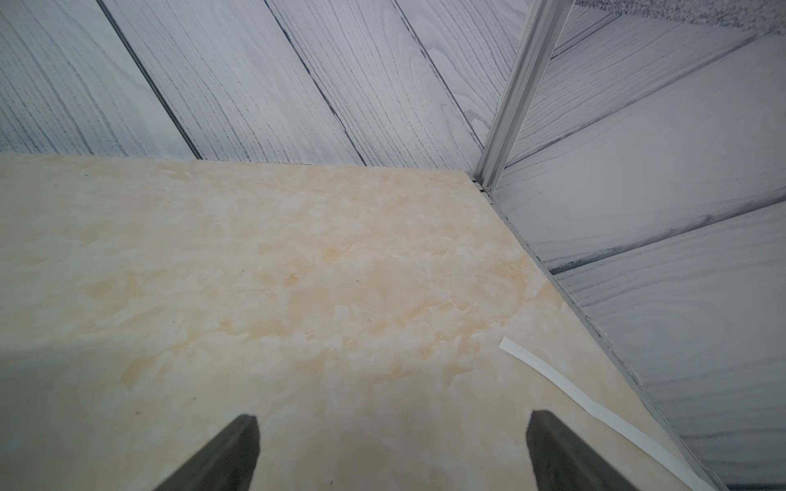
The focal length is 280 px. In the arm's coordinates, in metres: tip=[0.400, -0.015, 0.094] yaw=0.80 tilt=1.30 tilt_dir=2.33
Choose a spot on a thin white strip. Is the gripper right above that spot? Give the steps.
Thin white strip: pixel (574, 391)
Going straight down, the gripper lands at: (369, 476)
Gap right in the image ≈ 0.152 m
Gap up in the image ≈ 0.054 m
Image right, in the arm's axes = (cos(yaw), sin(yaw)) = (cos(0.80), sin(0.80)) = (0.697, 0.717)
Image up, in the arm's axes = (-sin(yaw), cos(yaw)) = (-0.717, 0.697)
Move = gap right · image right + gap up · image up = 0.152 · (0.697, 0.717) + 0.054 · (-0.717, 0.697) = (0.067, 0.147) m
Target = tip + move = (0.400, -0.015) + (0.067, 0.147) = (0.467, 0.132) m
Distance to move = √(0.067² + 0.147²) = 0.162 m
Lined up (within 0.02 m)? 0.162 ≥ 0.02, so no
